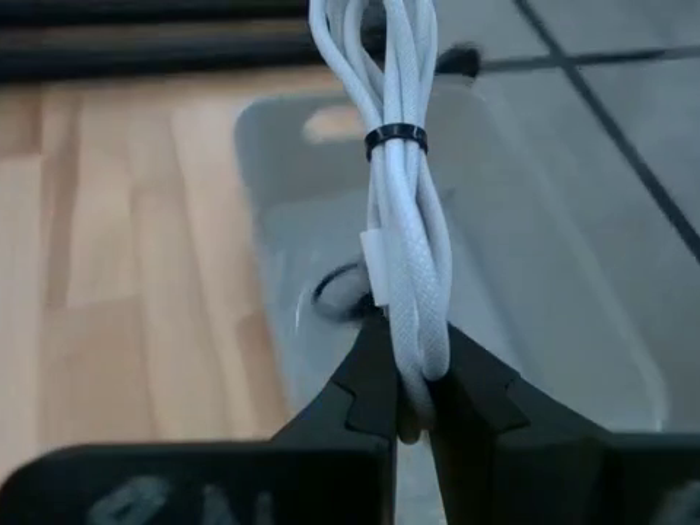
Work out how far the grey bin at <588, 315> is from the camera's viewpoint.
That's 20.4 cm.
How far are the spot at pixel <506, 91> and the grey bin at <588, 315> from each other?
149.6 cm
How far back from the lens is the spot at pixel <661, 155>?
Estimated at 144.9 cm.
Estimate, in the real 3D scene, the distance from the spot at pixel <439, 458> to the spot at pixel <493, 212>.
approx 19.1 cm
Figure out the depth difference between the spot at pixel <280, 255> and the closer spot at pixel <439, 458>
Approximately 18.3 cm.
How far is the spot at pixel <658, 56> beyond the spot at pixel <654, 298> as seen from the camera?
58.2 cm, approximately.
